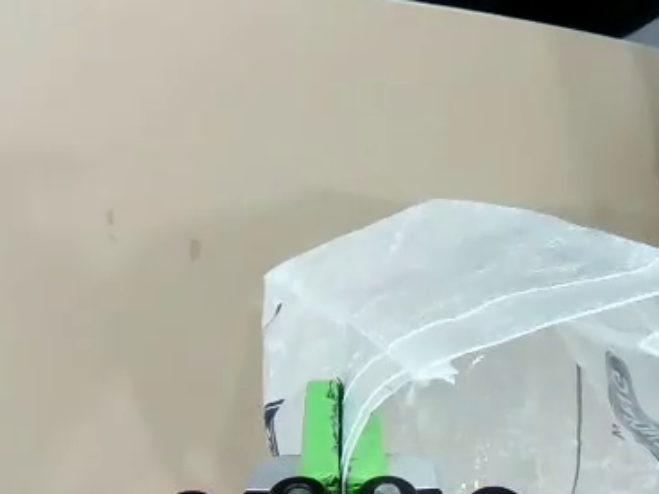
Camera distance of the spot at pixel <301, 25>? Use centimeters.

Somewhere near 44.4 cm.

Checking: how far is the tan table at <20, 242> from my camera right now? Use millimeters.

The depth is 383 mm.

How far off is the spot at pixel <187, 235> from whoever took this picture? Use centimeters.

Somewhere near 41.4 cm.

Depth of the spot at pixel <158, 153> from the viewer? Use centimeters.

Close to 41.1 cm.

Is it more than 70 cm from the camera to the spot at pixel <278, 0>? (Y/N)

N

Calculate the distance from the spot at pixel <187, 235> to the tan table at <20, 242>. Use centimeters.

My estimate is 10.9 cm.

